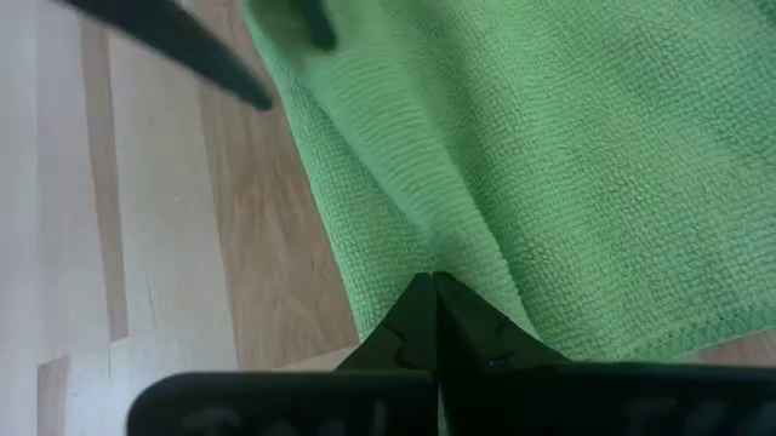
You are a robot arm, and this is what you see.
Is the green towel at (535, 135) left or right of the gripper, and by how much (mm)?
Right 35 millimeters.
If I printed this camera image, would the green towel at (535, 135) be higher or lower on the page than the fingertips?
Higher.
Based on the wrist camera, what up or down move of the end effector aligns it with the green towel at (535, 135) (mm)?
Up 38 millimeters.
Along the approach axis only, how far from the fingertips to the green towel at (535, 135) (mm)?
About 26 millimeters.
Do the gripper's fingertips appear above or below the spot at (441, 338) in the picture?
Above.
